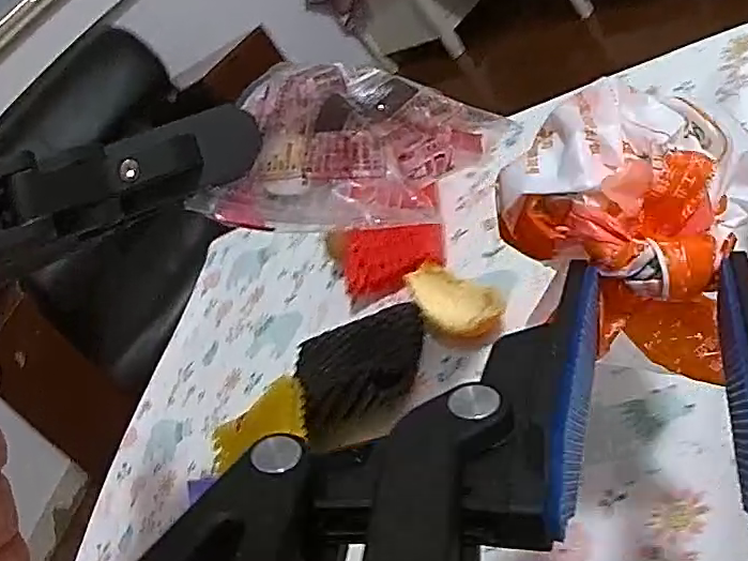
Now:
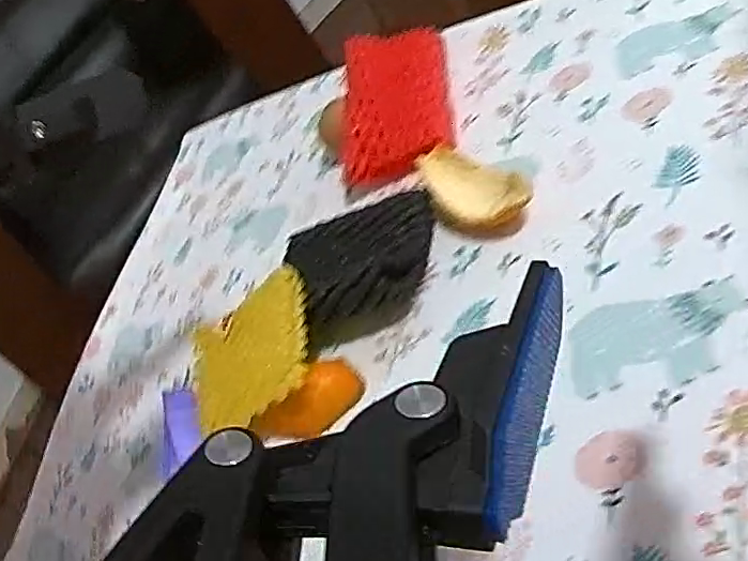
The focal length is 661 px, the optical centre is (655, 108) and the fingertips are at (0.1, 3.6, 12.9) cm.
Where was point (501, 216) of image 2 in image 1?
[479, 328]
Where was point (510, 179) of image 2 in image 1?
[488, 294]
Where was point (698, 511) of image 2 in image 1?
out of view
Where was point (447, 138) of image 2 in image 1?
[436, 253]
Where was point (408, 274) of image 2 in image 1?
[399, 381]
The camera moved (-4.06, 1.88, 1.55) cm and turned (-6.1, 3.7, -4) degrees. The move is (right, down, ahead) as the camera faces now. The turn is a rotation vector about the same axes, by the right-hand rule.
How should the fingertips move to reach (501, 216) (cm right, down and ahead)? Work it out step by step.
Same point in image 1: (479, 328)
Lens distortion: too large to triangulate
Depth by eye ≈ 27.6 cm
Right of the camera ≈ -6.6 cm
Down from the camera ≈ 4.7 cm
Offset = (right, down, depth) - fingertips = (-6.6, 4.7, 27.6) - (0.1, 3.6, 12.9) = (-6.7, 1.1, 14.7) cm
Would the fingertips close on that exact spot? no
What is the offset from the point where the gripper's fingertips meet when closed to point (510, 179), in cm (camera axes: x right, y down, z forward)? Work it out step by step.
Same point in image 1: (488, 294)
Lens distortion: too large to triangulate
Depth by eye ≈ 29.1 cm
Right of the camera = (x - centre x) * depth / focal length = (510 - 655) * 29.1 / 661 = -6.4 cm
Down from the camera = (y - centre y) * depth / focal length = (179 - 108) * 29.1 / 661 = 3.1 cm
Offset = (right, down, depth) - fingertips = (-6.4, 3.1, 29.1) - (0.1, 3.6, 12.9) = (-6.5, -0.5, 16.2) cm
Would the fingertips close on that exact spot? no
